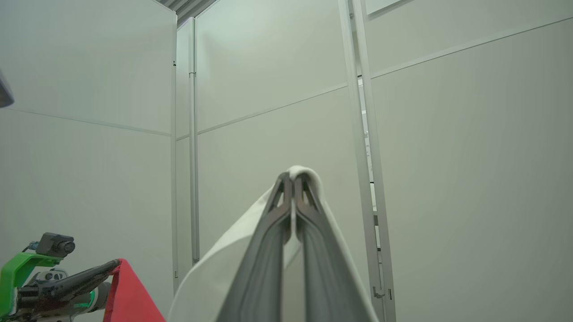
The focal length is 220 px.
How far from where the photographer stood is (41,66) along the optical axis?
0.634 metres
